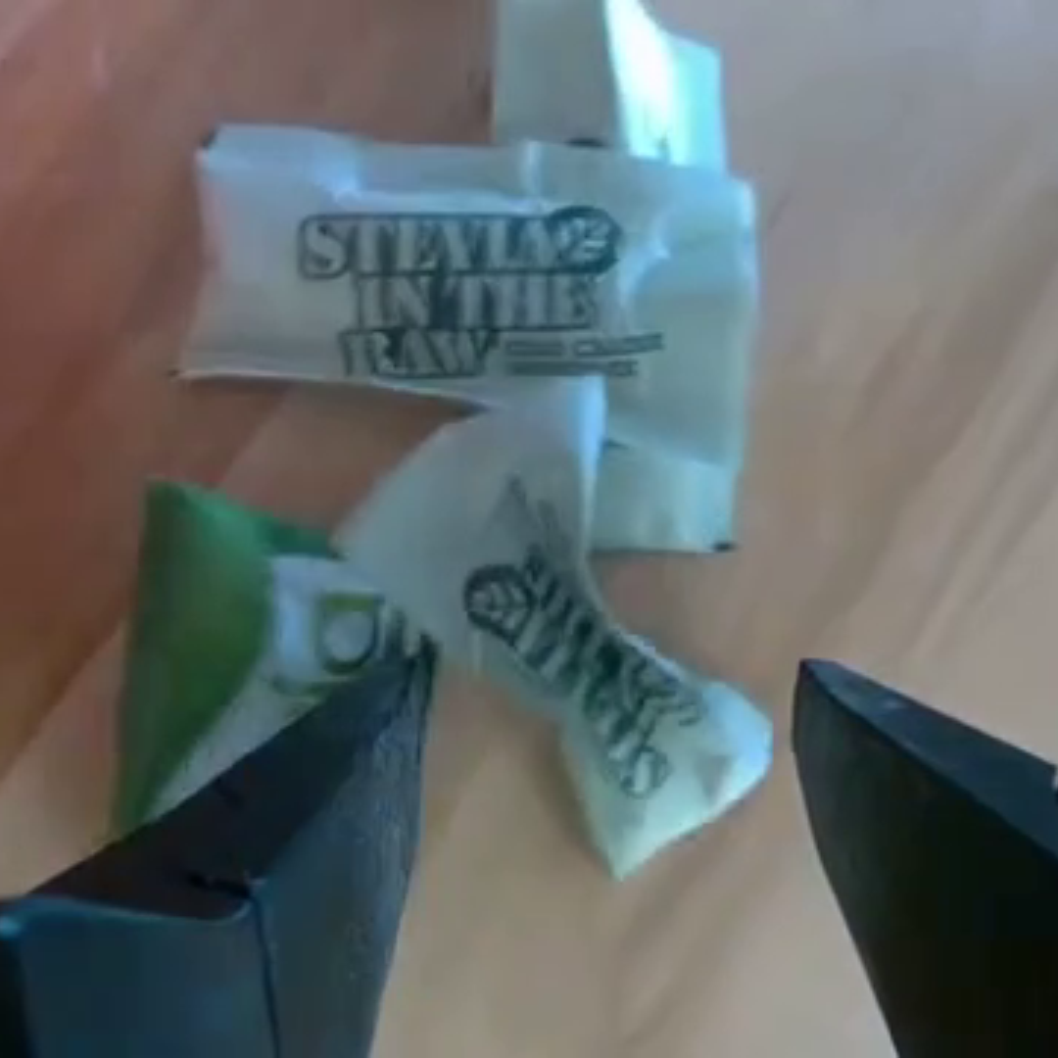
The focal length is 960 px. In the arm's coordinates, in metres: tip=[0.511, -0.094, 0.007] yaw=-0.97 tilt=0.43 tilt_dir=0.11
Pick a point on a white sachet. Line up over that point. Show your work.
White sachet: pixel (589, 653)
Going straight down, the gripper lands at: (617, 693)
Error right in the picture ≈ -0.004 m
Error up in the picture ≈ 0.005 m
Picture right, in the arm's axes = (cos(yaw), sin(yaw)) = (cos(-0.97), sin(-0.97)) = (0.565, -0.825)
Picture up, in the arm's axes = (-sin(yaw), cos(yaw)) = (0.825, 0.565)
Move = error right · picture right + error up · picture up = -0.004 · (0.565, -0.825) + 0.005 · (0.825, 0.565) = (0.002, 0.006) m
Target = tip + move = (0.511, -0.094) + (0.002, 0.006) = (0.513, -0.088) m
Distance to move = √(0.002² + 0.006²) = 0.006 m
Lined up before the move (within 0.02 m)? 0.006 < 0.02, so yes
